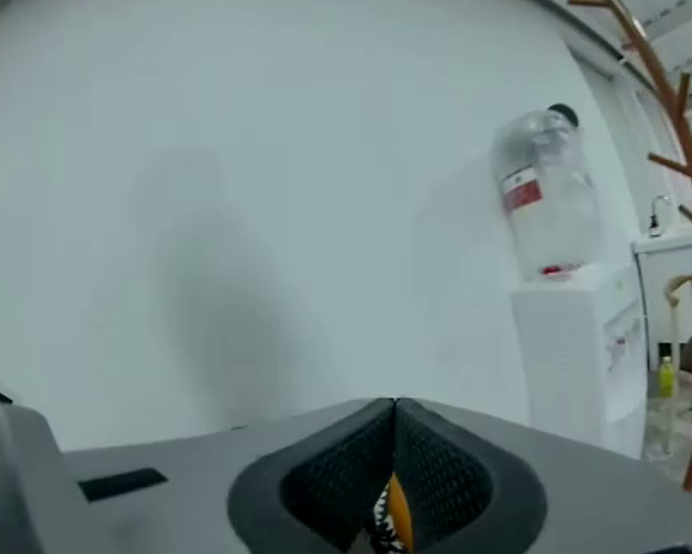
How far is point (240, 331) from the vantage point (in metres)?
0.57

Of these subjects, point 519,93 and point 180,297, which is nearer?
point 180,297

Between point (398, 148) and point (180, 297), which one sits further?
point (398, 148)

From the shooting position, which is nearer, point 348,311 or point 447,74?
point 348,311

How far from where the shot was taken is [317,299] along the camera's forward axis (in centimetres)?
60.6

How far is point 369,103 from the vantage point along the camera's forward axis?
0.69 meters

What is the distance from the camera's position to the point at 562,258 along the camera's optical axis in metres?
0.54

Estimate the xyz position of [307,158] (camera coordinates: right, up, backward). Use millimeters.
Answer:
(-105, 301, -638)

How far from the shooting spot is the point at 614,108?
1.46 metres

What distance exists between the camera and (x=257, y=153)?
0.62 m

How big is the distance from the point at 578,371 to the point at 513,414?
0.27m

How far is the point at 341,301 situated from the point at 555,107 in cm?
82.8

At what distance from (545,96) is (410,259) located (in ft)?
3.93

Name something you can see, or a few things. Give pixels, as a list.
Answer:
- wooden coat stand [686,213]
- water dispenser [584,330]

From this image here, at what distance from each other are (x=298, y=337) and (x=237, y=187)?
14.94 inches

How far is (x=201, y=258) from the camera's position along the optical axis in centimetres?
56.9

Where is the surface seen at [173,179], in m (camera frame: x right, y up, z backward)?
(-0.425, 0.231, -0.573)

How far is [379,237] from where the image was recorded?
2.127ft
